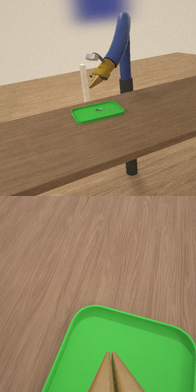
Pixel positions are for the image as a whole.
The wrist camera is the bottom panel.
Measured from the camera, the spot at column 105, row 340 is 244 millimetres away.
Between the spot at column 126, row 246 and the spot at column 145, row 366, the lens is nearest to the spot at column 145, row 366.
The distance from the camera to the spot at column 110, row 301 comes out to 277 millimetres.
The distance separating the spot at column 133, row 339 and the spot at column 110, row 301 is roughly 65 millimetres.
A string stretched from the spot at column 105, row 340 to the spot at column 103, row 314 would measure 38 millimetres.
